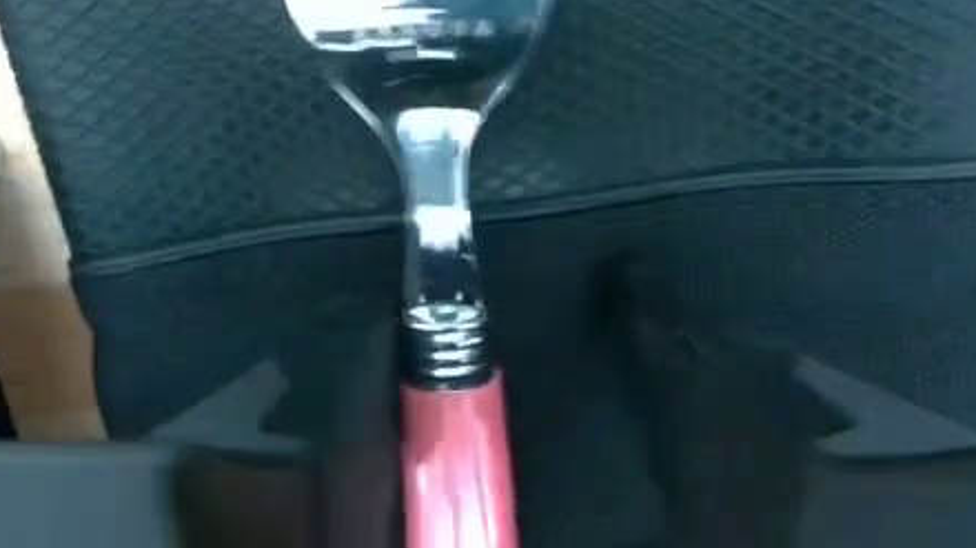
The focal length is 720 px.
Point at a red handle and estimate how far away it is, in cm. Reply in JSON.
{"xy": [462, 533], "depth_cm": 8.6}
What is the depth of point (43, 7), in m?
0.093
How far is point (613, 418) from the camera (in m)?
0.107
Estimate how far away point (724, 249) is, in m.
0.101
